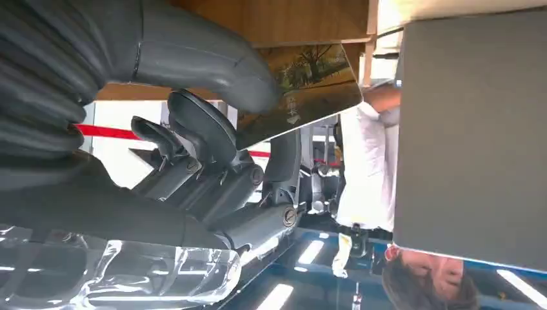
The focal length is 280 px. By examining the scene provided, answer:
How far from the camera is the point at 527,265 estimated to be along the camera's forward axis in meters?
0.20

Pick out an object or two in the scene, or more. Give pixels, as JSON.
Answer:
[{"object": "card", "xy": [302, 83]}]
